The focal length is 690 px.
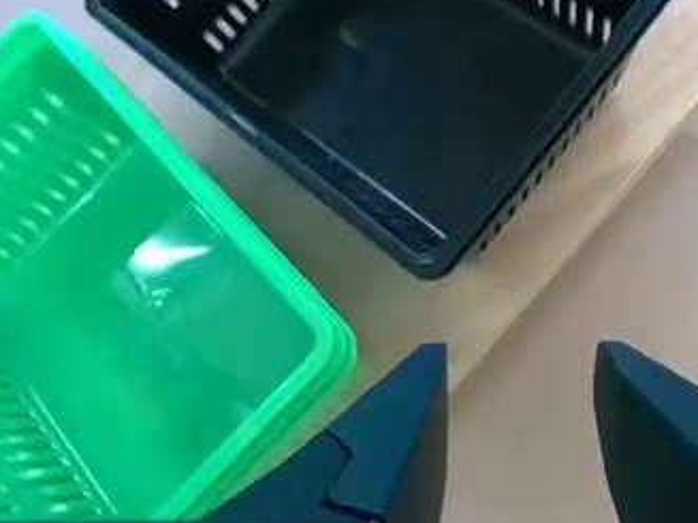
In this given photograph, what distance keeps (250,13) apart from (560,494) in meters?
0.23

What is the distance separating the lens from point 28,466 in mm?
266

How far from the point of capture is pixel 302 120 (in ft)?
0.94

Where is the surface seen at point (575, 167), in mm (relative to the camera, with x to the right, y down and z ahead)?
(80, -34, 237)

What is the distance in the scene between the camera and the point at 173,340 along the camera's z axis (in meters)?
0.28

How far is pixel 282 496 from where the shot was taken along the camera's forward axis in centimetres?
6.2

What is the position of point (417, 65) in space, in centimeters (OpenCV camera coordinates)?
(2.8, -7.8, 27.7)

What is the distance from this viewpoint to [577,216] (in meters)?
0.23

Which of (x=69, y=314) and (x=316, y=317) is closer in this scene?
(x=316, y=317)

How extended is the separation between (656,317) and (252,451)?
0.522ft

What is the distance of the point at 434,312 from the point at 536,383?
5.4 centimetres

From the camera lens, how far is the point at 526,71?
25.8cm

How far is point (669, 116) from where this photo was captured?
0.735 feet

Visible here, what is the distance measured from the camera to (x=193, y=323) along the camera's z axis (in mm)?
284

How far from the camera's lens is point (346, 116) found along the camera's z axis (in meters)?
0.28

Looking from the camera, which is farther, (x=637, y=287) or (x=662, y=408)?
(x=637, y=287)

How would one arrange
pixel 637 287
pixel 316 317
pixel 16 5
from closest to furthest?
pixel 316 317, pixel 637 287, pixel 16 5

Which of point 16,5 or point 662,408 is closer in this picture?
point 662,408

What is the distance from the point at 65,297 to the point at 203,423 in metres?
0.09

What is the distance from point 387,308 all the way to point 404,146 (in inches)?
2.48

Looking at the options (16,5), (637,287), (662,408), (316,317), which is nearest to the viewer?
(662,408)

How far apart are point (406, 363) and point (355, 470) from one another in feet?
0.10

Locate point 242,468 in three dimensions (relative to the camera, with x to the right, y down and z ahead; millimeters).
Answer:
(-28, 56, 196)
